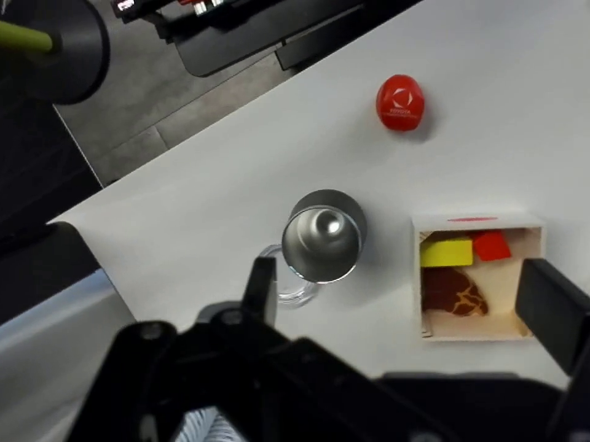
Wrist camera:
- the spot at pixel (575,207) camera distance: 19.7 inches
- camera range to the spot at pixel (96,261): 24.4 inches
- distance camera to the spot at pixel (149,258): 23.7 inches
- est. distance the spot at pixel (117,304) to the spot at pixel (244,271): 7.3 inches
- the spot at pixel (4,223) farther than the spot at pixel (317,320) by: 45.6 inches
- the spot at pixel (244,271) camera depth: 22.8 inches
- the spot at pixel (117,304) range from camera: 24.4 inches
